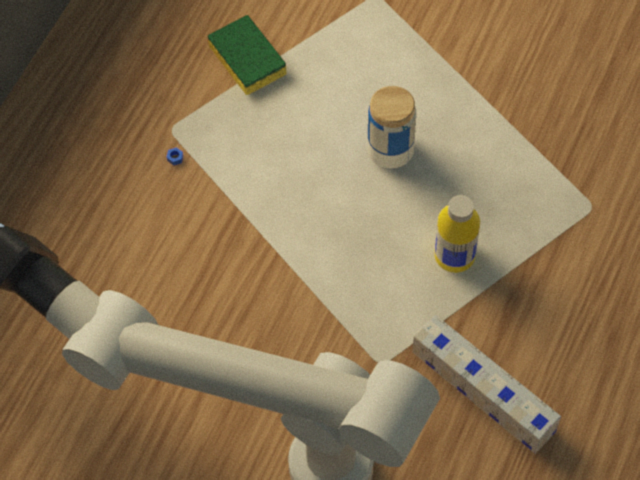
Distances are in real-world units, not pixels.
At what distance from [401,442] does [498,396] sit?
0.950 ft

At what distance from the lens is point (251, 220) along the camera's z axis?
1999mm

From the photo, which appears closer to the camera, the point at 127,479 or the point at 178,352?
the point at 178,352

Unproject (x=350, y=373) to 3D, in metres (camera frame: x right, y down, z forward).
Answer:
(0.032, 0.140, 1.649)

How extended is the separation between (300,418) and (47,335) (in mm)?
435

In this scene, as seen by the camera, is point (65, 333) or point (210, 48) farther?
point (210, 48)

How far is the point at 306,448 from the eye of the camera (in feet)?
5.769

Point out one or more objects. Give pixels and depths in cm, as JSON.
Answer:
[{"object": "jar", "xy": [391, 127], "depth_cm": 194.9}, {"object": "sponge", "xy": [247, 54], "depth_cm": 209.6}]

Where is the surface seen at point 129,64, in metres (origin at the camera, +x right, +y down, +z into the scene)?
(-0.257, -0.237, 2.123)

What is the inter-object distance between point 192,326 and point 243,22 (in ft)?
1.467

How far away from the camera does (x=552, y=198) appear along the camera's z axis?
2.009 metres

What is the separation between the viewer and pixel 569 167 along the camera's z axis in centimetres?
203.3

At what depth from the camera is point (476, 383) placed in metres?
1.836

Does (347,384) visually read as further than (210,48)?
No

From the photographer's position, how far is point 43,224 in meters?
2.002

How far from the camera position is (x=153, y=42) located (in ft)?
7.022

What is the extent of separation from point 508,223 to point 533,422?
0.293 meters

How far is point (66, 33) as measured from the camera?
7.053 feet
